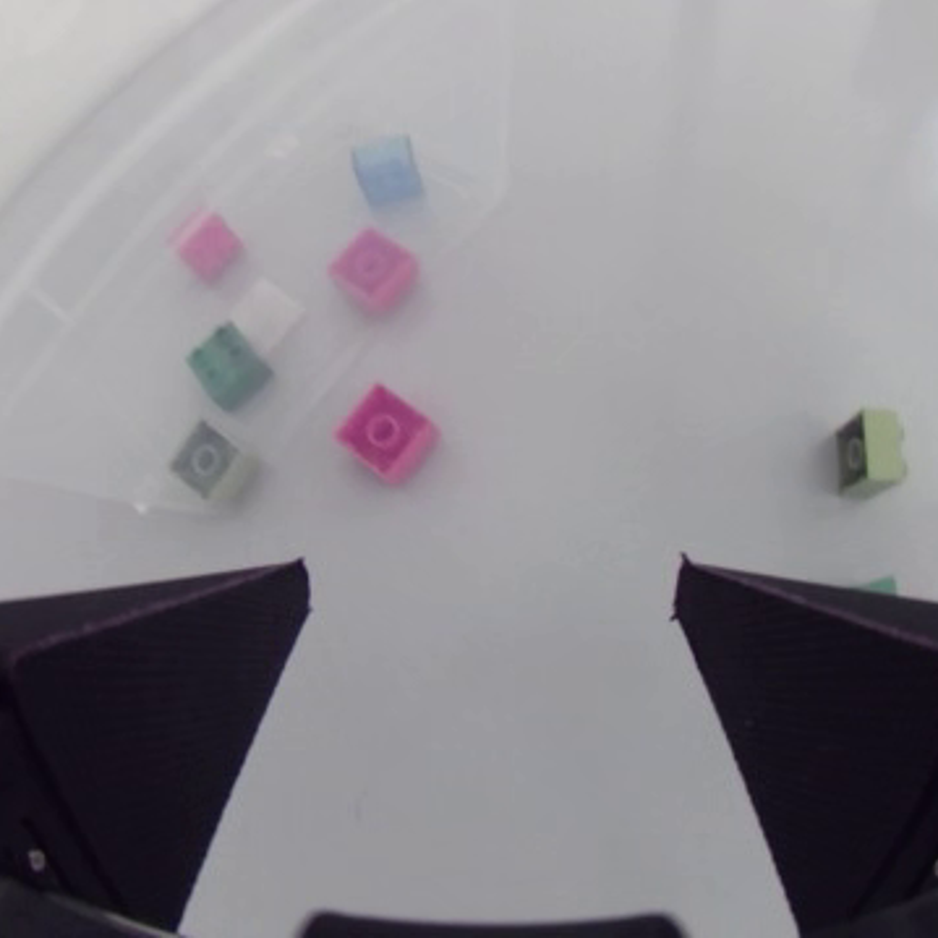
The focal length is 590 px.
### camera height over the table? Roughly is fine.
10 inches

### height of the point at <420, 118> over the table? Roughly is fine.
0 inches

